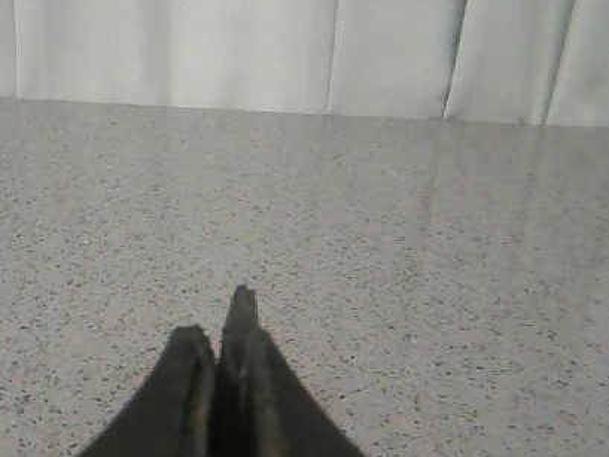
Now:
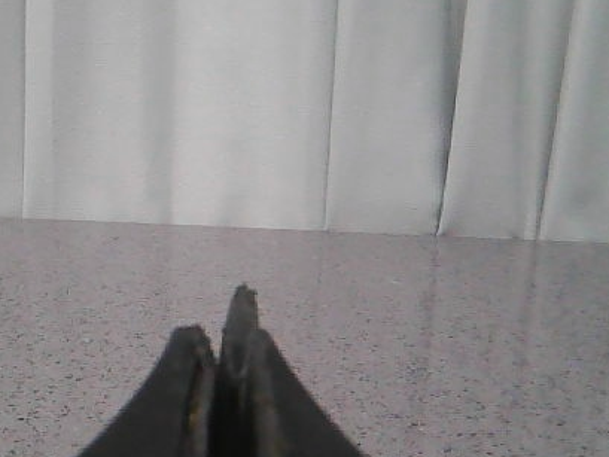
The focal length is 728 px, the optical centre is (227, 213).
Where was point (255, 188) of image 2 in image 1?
[257, 70]
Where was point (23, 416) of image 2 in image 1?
[25, 324]
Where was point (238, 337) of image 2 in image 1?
on the gripper
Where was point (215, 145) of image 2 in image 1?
[215, 23]
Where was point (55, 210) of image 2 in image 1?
[51, 91]
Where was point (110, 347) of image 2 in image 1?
[110, 249]
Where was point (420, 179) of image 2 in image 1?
[429, 62]
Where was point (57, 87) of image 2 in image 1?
out of view
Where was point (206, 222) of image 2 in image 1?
[206, 105]
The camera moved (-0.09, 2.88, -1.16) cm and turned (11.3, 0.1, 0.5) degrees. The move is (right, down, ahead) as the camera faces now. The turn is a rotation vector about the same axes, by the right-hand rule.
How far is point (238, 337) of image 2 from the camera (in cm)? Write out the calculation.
In image 1: it moves with the camera, so can't triangulate
Depth ≈ 11.9 cm
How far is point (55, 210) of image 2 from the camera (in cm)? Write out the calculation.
In image 1: (51, 91)
Lens distortion: small
Without the rotation = (51, 91) rotated by (-11.3, -0.1, -0.5) degrees = (52, 237)
Parallax in y = 237 − 210 = 27 px
Pixels from centre = 237 − 213 = 24 px
Depth = (focal length × move down − pixels from centre × move ahead) / parallax = (728 × 2.88 − 24 × (-1.16)) / 27 = (2096.64 − (-27.84)) / 27 = 2124.48 / 27 = 78.7 cm
